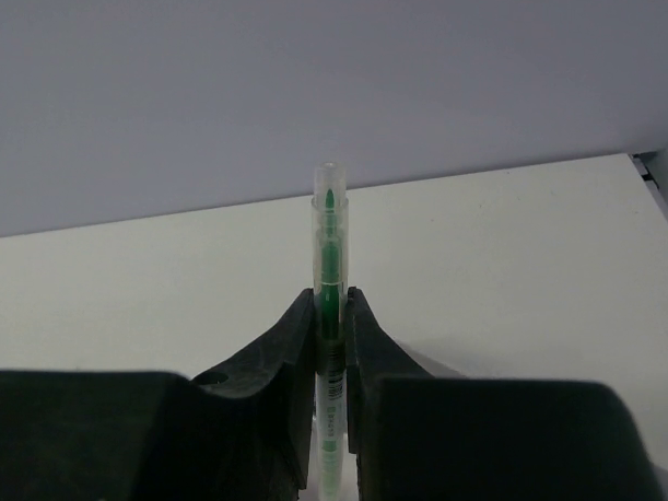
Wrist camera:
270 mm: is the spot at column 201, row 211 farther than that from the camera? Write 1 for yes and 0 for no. 1
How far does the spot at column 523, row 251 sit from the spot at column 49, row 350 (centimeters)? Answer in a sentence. Measured point to point, the spot at column 49, row 350 and the spot at column 523, row 251 are 41.9 cm apart.
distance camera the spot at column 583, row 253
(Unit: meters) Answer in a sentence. The spot at column 583, row 253 appears at a camera distance of 0.367 m.
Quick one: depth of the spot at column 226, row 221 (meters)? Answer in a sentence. From the viewpoint of this photo, the spot at column 226, row 221 is 0.421 m away.
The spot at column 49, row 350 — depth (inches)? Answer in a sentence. The camera sees the spot at column 49, row 350 at a depth of 14.6 in.
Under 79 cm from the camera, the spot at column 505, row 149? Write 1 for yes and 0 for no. 1
